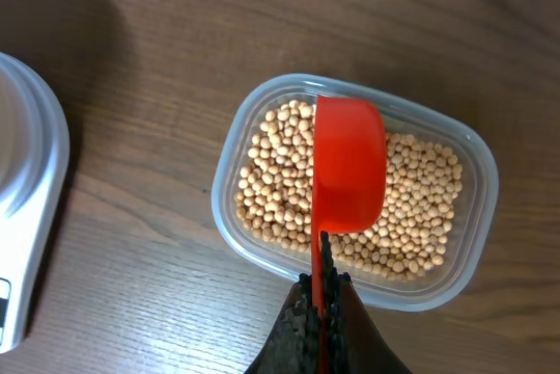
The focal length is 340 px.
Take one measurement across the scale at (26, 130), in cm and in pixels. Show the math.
True span ~ 19.9 cm
Edge pixels: (26, 65), (26, 322)
Span in pixels = 322 - 65 = 257 px
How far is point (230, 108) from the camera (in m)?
0.268
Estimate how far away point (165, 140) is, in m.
0.269
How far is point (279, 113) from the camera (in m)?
0.212
